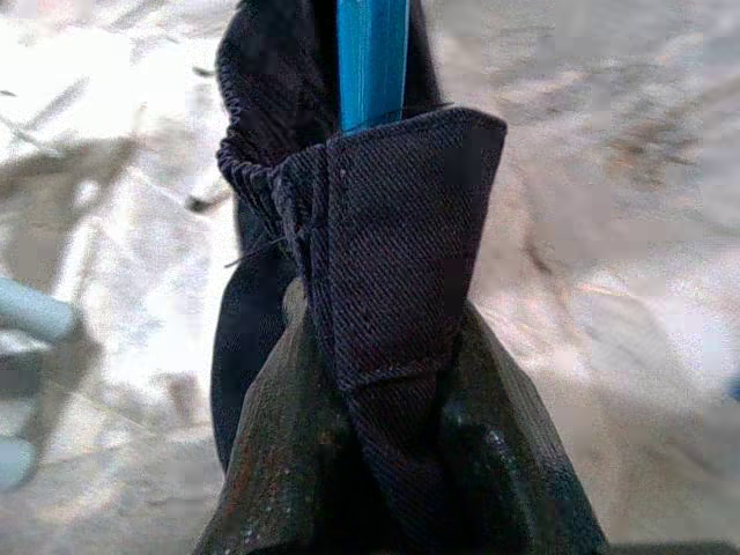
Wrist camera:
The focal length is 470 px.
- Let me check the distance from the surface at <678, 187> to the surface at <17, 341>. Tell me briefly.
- roughly 1.294 metres
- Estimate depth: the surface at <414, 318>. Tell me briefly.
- Somewhere near 0.061 metres.
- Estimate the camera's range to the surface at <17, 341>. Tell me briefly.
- It's 0.923 metres away.
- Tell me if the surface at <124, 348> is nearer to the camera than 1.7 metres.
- yep
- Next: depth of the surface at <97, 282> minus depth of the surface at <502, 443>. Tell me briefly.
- by 0.906 metres
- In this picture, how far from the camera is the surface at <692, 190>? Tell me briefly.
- Looks like 0.851 metres.
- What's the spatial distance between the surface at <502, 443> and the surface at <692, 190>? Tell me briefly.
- My estimate is 0.993 metres.
